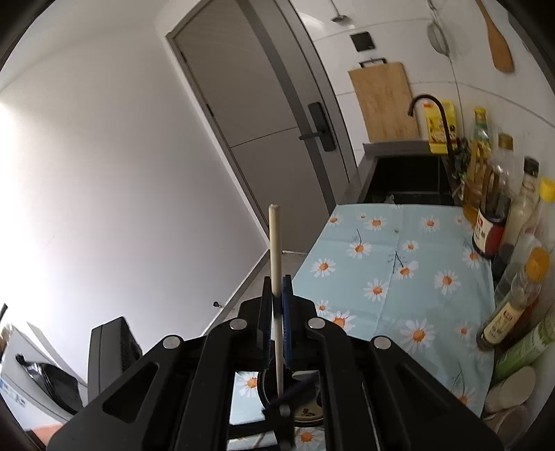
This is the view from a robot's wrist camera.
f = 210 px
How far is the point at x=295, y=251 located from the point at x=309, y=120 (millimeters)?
approximately 1175 mm
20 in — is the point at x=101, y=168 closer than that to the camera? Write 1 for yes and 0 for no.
0
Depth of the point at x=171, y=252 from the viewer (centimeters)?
approximately 130.3 cm
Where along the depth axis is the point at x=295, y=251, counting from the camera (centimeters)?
approximately 191.0 cm
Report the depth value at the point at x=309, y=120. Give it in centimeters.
approximately 102.8 cm
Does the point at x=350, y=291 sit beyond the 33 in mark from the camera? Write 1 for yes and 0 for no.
0
